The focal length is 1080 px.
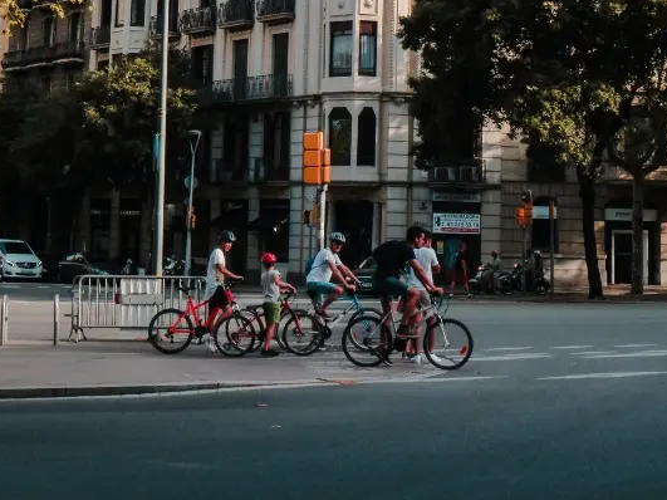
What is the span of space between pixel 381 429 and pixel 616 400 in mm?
3091

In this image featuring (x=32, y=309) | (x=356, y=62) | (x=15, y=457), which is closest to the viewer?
(x=15, y=457)

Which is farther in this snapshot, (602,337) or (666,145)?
(666,145)

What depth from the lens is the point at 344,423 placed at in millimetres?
9313

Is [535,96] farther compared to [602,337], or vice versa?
[535,96]

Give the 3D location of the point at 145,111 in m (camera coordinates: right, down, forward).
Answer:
(-7.83, -5.77, 45.00)

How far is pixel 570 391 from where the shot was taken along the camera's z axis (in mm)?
11681

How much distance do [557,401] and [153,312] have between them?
26.9 feet

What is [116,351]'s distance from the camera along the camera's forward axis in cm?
1609

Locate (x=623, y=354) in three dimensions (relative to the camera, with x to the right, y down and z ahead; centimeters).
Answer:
(426, 154, 1591)

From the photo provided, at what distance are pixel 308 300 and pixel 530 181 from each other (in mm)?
25991

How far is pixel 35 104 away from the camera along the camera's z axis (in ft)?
157

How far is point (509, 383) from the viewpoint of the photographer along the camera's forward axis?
1247 centimetres

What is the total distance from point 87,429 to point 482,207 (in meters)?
34.7

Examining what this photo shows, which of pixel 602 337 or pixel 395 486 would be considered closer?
pixel 395 486

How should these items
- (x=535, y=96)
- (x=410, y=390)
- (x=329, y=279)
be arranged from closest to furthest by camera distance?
(x=410, y=390) < (x=329, y=279) < (x=535, y=96)

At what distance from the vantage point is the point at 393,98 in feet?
140

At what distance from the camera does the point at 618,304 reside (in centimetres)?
3197

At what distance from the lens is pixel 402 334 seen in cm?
1420

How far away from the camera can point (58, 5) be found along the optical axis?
19044 mm

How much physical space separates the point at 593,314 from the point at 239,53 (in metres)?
25.6

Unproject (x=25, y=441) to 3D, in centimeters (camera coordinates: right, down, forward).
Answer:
(-237, 147, 833)

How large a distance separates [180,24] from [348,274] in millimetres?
34961
